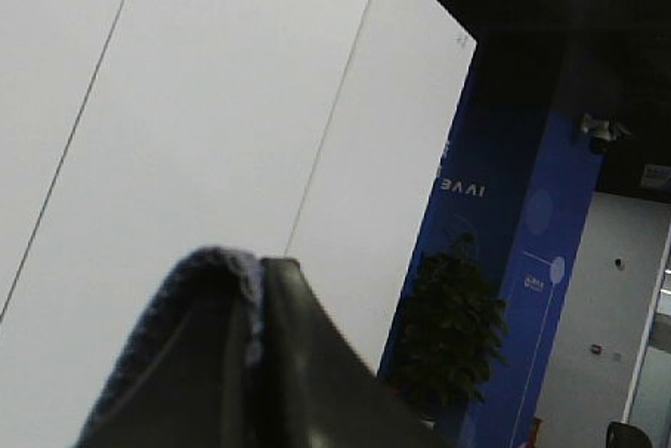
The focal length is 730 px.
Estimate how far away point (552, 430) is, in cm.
693.5
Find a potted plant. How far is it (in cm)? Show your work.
Pixel: (451, 321)
Edges: (439, 409), (465, 239)
Apparent size = sqrt((465 - 439)**2 + (409 - 239)**2) = 172 px
Real size ~ 133.4 cm
Distance = focal length * real size / apparent size = 730 * 133.4 / 172 = 566.2 cm
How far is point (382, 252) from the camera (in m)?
1.375
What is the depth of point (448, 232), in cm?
615.1
